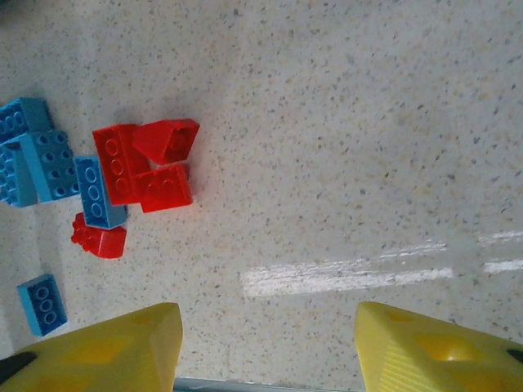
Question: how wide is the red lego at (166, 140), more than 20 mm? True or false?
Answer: True.

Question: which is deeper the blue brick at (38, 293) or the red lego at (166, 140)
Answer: blue brick

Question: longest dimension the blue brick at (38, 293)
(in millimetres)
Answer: 66

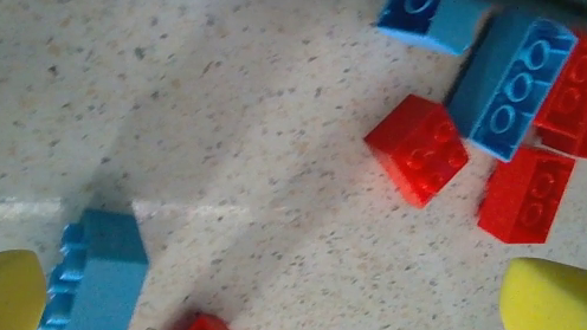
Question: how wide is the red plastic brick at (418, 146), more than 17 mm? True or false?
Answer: True.

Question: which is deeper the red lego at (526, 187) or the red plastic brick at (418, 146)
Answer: red lego

